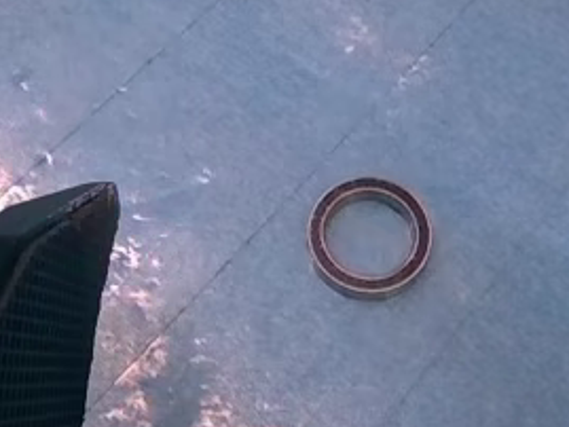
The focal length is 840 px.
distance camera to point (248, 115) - 17.0 cm.
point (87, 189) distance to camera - 10.0 cm.
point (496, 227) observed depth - 16.1 cm.
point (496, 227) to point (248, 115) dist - 5.4 cm.
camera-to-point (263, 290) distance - 15.7 cm.
